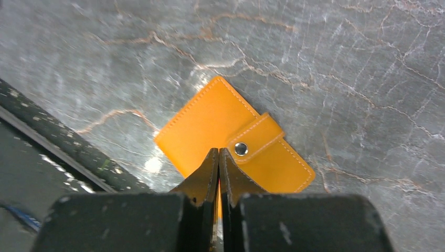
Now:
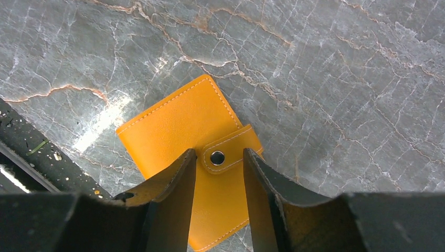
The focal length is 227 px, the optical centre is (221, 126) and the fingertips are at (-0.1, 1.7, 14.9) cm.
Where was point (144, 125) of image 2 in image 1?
[174, 131]
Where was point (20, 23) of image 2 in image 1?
[76, 73]
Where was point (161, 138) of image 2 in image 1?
[188, 139]
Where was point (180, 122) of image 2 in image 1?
[202, 122]
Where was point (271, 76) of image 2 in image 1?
[280, 63]
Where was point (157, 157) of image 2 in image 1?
[190, 157]
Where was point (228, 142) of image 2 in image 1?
[248, 132]
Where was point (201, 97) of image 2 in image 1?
[216, 97]
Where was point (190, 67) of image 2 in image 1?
[204, 73]
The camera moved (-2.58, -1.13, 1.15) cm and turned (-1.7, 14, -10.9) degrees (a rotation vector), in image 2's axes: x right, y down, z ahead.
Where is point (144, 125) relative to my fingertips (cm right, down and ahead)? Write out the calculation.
Match in image 1: (174, 131)
Lens distortion: small
Corrected for the turn = (174, 131) rotated by (1.7, -14, 10.9) degrees = (113, 109)
Shift in x = 113 - 144 = -31 px
Pixels from centre = 113 - 221 = -108 px
Depth = (focal length * move right - pixels from centre * move ahead) / shift = (227 * (-2.58) - (-108) * 1.15) / (-31) = (-585.66 - (-124.2)) / (-31) = -461.46 / (-31) = 14.9 cm
Right of the camera = (x - centre x) * depth / focal length = (144 - 221) * 14.9 / 227 = -5.1 cm
Down from the camera = (y - centre y) * depth / focal length = (125 - 126) * 14.9 / 227 = -0.1 cm
Offset = (right, down, depth) - fingertips = (-5.1, -0.1, 14.9) - (-0.1, 1.7, 14.9) = (-5.0, -1.8, 0.0) cm
If I closed now, would that point be between the fingertips? maybe
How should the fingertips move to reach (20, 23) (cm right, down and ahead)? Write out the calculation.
Match in image 1: (76, 73)
Lens distortion: small
Corrected for the turn = (76, 73) rotated by (1.7, -14, 10.9) degrees = (-3, 15)
Shift in x = -3 - 20 = -23 px
Pixels from centre = -3 - 221 = -224 px
Depth = (focal length * move right - pixels from centre * move ahead) / shift = (227 * (-2.58) - (-224) * 1.15) / (-23) = (-585.66 - (-257.6)) / (-23) = -328.06 / (-23) = 14.3 cm
Right of the camera ≈ -12.8 cm
Down from the camera ≈ -6.6 cm
Offset = (right, down, depth) - fingertips = (-12.8, -6.6, 14.3) - (-0.1, 1.7, 14.9) = (-12.7, -8.3, -0.6) cm
If I closed now, would that point be between the fingertips? no
